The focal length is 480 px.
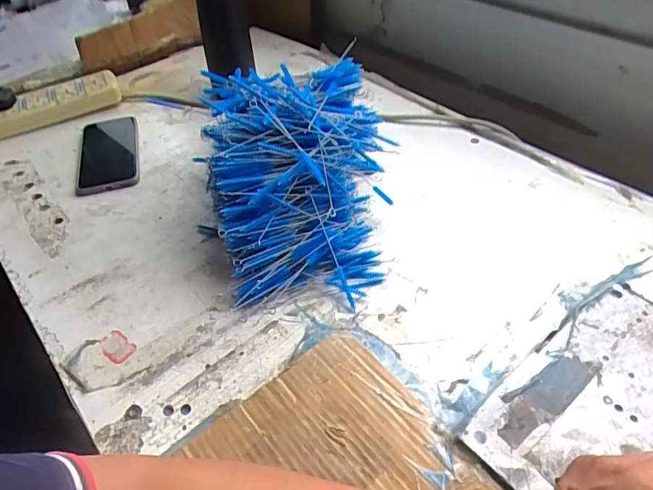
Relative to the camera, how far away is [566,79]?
0.747m

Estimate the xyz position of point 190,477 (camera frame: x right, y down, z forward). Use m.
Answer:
(-0.082, 0.139, 0.282)

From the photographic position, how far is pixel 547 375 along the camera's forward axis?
1.291 feet

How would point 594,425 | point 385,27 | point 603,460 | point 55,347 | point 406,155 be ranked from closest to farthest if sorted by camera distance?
1. point 603,460
2. point 594,425
3. point 55,347
4. point 406,155
5. point 385,27

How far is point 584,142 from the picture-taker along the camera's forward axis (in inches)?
27.48

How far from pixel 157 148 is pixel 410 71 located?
458 mm

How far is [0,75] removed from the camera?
0.818 meters

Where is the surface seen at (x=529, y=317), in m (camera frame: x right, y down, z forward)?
(0.189, 0.068, 0.451)

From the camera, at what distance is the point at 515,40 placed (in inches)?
31.61

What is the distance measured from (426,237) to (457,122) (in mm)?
242

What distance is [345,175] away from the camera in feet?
1.593

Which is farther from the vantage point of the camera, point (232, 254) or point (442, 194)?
point (442, 194)

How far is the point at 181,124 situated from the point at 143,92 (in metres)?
0.161

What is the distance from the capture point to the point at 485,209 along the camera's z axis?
55.7 centimetres

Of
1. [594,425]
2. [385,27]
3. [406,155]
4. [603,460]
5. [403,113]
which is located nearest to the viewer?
[603,460]

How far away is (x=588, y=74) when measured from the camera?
0.691 metres

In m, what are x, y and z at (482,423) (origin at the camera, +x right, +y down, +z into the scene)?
(0.118, 0.136, 0.367)

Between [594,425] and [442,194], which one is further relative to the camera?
[442,194]

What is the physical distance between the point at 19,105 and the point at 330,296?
60.4 cm

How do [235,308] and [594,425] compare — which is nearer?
[594,425]

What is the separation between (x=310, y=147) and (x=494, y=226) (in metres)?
0.225

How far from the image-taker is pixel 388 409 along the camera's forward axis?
0.383m
